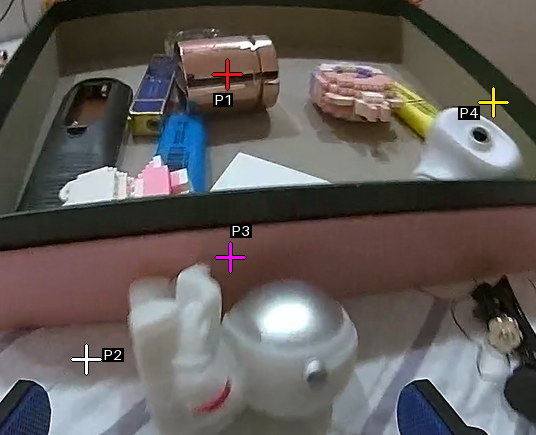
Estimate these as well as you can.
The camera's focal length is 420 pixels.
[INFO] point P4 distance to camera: 22.2 centimetres
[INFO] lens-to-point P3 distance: 12.8 centimetres
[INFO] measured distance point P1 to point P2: 15.1 centimetres
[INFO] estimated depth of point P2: 13.1 centimetres
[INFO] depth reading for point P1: 20.7 centimetres
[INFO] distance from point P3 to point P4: 19.4 centimetres
